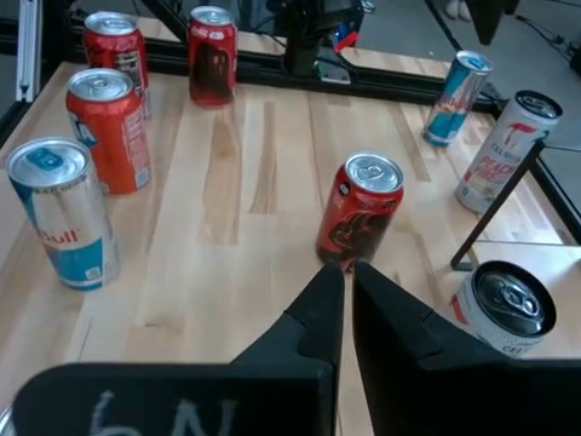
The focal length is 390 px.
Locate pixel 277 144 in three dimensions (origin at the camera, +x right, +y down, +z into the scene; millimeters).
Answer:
(-17, -101, 550)

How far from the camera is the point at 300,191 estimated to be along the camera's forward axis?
49.3 centimetres

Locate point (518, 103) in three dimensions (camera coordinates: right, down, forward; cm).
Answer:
(25.3, -12.7, 41.8)

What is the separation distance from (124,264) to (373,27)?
3.022 metres

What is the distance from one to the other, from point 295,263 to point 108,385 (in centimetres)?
38.5

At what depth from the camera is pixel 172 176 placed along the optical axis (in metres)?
0.481

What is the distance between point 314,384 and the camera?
3.6cm

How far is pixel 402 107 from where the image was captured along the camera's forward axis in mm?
669

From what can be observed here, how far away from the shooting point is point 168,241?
41.6 centimetres

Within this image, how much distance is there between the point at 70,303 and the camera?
0.357 m

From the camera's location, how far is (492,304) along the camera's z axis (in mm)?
232

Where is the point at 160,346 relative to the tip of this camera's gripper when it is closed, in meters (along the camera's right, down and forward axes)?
(-0.128, 0.091, 0.235)

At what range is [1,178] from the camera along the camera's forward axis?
0.440 meters

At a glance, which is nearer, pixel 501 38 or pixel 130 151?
pixel 130 151

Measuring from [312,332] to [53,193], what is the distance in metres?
0.276

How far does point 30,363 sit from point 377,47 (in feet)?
9.155

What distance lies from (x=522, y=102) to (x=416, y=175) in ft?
0.542

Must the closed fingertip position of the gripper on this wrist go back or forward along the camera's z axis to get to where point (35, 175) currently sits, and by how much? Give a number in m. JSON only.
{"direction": "forward", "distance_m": 0.175}

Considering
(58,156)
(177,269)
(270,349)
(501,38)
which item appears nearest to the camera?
(270,349)

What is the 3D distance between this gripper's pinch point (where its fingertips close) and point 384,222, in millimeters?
260

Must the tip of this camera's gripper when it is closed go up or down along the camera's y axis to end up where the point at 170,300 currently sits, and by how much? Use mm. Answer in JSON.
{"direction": "down", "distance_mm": 58}

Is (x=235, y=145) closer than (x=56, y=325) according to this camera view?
No

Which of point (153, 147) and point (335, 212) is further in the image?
point (153, 147)

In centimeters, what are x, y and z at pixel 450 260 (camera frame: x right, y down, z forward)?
(18.7, 5.0, 44.8)

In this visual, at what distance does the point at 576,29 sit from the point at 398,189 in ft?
14.112

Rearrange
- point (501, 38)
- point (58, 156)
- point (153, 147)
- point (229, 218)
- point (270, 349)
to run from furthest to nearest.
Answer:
point (501, 38) → point (153, 147) → point (229, 218) → point (58, 156) → point (270, 349)

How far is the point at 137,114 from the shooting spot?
393 millimetres
